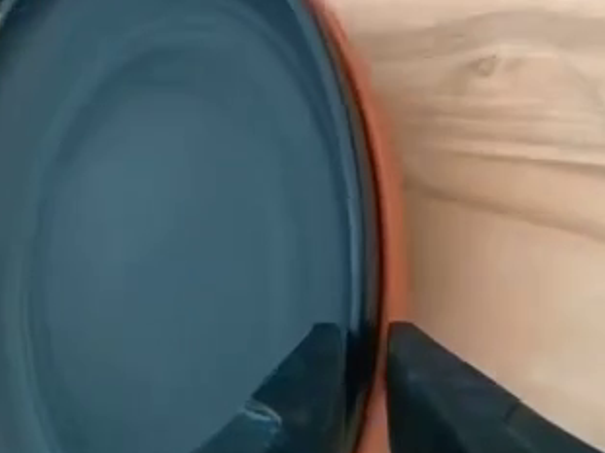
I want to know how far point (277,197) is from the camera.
15.5 centimeters
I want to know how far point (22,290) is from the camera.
21.7 centimeters
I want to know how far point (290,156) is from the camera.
15.2 centimeters
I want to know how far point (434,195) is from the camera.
14.6 centimeters
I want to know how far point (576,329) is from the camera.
11.8 centimeters
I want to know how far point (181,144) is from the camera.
17.9 centimeters
